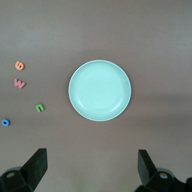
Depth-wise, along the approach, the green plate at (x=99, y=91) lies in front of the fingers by 0.356 m.
